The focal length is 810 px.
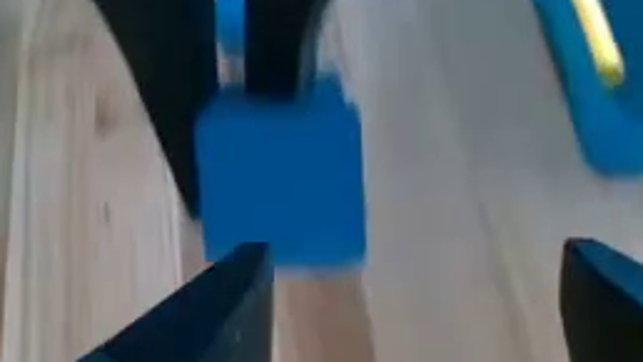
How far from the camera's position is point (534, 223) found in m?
0.411

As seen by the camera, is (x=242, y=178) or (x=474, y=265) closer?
(x=242, y=178)

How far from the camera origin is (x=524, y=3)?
0.477 metres

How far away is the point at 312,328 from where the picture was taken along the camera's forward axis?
394mm

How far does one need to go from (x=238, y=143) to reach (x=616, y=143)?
0.284 metres

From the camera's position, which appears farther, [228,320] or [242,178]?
[242,178]

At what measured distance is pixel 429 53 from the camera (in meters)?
0.463

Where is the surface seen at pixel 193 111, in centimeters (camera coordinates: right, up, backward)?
(-2.6, 1.5, -16.9)

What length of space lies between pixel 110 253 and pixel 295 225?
0.935 feet

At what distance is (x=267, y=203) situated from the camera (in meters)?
0.152

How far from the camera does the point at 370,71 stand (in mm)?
460

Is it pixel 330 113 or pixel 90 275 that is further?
pixel 90 275

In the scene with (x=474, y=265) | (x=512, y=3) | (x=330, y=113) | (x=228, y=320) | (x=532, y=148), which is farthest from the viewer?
(x=512, y=3)

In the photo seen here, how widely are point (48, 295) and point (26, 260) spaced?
0.024 metres

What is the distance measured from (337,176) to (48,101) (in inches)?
13.88

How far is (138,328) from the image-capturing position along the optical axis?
81 millimetres

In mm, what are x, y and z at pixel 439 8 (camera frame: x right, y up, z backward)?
(72, 104, -479)

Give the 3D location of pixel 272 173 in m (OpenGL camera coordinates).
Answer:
(-0.009, 0.002, -0.150)

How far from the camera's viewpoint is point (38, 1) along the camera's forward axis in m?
0.498

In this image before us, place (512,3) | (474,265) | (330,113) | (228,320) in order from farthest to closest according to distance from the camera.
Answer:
1. (512,3)
2. (474,265)
3. (330,113)
4. (228,320)

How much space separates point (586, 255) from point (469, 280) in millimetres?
306

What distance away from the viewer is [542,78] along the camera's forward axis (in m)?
0.452

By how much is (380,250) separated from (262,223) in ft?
0.860
